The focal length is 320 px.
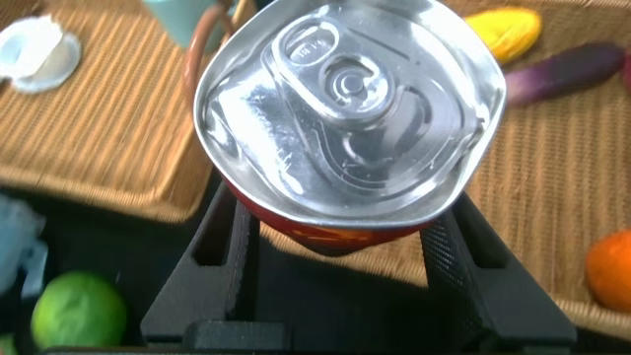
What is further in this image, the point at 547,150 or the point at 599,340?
the point at 547,150

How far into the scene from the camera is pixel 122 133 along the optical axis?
1.329 feet

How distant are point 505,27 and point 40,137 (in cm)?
57.5

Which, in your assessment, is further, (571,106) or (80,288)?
(571,106)

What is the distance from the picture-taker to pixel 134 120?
411mm

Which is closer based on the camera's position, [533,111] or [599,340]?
[599,340]

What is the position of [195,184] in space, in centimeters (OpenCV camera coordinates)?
(-12.5, 0.4, 34.0)

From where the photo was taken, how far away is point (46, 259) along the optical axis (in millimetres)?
347

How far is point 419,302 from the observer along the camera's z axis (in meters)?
0.297

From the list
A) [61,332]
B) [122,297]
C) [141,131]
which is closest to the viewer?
[61,332]

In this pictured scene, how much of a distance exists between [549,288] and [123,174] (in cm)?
46.0

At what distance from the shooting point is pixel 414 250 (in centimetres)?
30.9

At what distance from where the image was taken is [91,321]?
0.275 metres

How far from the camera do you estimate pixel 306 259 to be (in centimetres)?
32.4

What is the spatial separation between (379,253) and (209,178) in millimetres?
201

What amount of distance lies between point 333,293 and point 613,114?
1.136 ft

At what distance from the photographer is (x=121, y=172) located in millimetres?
383

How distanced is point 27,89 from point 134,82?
156 mm

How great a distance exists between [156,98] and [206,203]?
0.174 m

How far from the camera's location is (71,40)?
0.459m

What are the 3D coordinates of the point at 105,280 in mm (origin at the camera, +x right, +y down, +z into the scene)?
(-222, 107, 340)

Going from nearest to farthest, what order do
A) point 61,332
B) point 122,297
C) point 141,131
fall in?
point 61,332 → point 122,297 → point 141,131

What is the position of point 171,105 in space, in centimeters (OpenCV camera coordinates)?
(-18.5, -9.8, 41.4)
